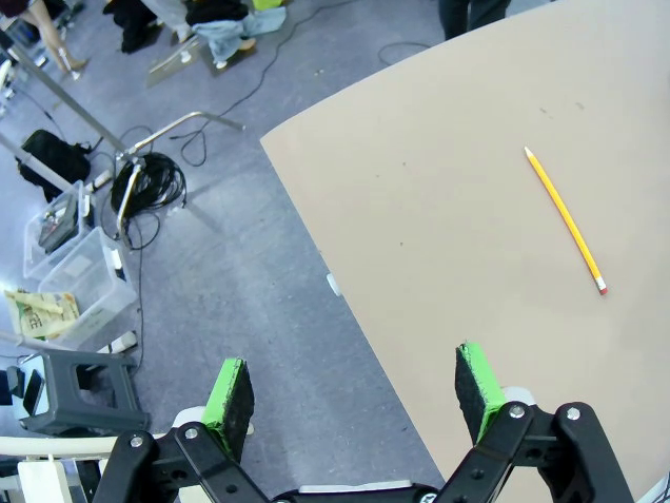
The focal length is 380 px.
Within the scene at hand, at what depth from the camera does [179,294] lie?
1.449 meters

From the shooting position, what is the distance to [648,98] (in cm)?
36.6

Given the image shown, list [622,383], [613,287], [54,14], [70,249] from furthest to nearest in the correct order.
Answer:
[54,14] > [70,249] > [613,287] > [622,383]

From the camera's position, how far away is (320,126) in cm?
45.6

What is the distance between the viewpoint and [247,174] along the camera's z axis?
1574 mm

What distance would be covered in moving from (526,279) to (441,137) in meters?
0.185

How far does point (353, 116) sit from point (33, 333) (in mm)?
1616

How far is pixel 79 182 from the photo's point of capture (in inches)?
64.98

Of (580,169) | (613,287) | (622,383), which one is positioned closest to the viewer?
(622,383)

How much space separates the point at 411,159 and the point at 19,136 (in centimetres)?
368.4

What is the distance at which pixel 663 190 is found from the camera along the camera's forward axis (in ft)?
1.069

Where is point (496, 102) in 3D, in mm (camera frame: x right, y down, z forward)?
(196, -181, 413)

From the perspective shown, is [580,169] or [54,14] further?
[54,14]

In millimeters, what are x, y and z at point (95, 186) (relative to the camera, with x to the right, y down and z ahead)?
(-1322, -364, 1804)

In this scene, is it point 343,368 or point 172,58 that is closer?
point 343,368

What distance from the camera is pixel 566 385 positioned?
0.965 feet

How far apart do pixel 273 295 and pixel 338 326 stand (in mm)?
268

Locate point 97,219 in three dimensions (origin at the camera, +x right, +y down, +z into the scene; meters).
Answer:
(-1.241, -0.168, 1.729)

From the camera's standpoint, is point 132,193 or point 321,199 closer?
point 321,199

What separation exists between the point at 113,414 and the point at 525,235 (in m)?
1.357

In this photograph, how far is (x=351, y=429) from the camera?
3.688 feet

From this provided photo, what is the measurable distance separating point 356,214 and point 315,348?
92.2cm

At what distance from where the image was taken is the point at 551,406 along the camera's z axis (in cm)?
29.2
